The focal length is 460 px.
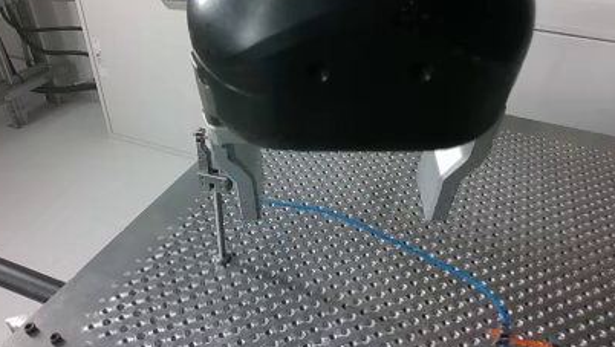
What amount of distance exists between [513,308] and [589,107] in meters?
0.944

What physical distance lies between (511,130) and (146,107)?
144.0 centimetres

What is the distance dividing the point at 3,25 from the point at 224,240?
6.756 feet

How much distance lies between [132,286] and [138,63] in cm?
141.2

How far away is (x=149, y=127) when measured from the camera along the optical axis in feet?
6.217

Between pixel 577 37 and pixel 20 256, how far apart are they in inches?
67.45

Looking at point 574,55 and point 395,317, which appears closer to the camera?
point 395,317

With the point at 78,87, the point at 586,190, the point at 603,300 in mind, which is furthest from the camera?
the point at 78,87

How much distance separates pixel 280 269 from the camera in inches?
20.61

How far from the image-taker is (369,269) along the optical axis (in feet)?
1.730

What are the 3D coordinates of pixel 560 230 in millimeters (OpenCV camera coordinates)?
(326, 73, 601)

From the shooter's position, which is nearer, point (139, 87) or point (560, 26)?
point (560, 26)

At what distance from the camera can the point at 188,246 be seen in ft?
1.787

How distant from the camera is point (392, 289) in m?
0.507

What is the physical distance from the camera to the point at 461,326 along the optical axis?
1.545 ft

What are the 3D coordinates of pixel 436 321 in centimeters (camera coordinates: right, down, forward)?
(13.2, 15.1, 47.4)

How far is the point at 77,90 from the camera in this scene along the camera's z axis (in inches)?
85.53

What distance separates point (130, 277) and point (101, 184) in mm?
1395

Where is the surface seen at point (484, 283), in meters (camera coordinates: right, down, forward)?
(0.197, 0.123, 0.519)

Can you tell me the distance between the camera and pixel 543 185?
2.230 feet

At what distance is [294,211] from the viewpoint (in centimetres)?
60.5

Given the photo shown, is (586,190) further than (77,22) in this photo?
No

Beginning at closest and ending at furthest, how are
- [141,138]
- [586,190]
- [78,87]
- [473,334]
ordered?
[473,334]
[586,190]
[141,138]
[78,87]
